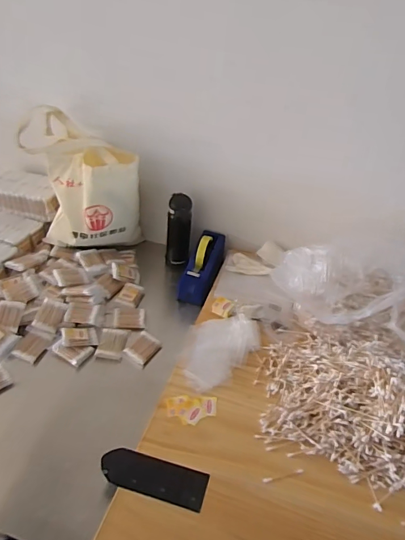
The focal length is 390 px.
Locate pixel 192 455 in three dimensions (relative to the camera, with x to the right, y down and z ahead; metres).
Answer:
(-0.017, 0.315, 0.671)

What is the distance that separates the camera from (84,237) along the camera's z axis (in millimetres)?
1019

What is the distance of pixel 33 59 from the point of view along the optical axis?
3.552ft

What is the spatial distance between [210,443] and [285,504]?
151 millimetres

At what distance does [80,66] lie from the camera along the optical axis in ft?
3.53

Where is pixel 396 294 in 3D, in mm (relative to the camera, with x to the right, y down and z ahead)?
(356, 44, 725)

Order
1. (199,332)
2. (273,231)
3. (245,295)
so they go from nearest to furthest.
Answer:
1. (199,332)
2. (245,295)
3. (273,231)

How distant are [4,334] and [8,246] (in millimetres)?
278

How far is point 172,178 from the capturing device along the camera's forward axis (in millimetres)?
1115

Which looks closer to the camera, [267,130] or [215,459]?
[215,459]

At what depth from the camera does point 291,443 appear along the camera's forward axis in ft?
2.29

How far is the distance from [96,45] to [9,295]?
2.264 ft

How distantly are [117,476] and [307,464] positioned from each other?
32.1 cm

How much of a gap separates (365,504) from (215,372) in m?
0.33

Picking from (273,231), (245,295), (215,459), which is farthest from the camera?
(273,231)

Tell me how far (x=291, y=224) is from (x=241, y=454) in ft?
1.99

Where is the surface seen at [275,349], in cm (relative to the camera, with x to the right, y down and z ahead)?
(15.8, 17.2, 85.0)

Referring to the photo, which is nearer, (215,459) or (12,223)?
(215,459)

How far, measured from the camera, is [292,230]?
3.487ft

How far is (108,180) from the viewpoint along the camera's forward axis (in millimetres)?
959

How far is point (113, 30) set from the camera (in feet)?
3.36

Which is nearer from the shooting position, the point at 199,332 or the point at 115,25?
the point at 199,332

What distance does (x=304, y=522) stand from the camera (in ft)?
2.00
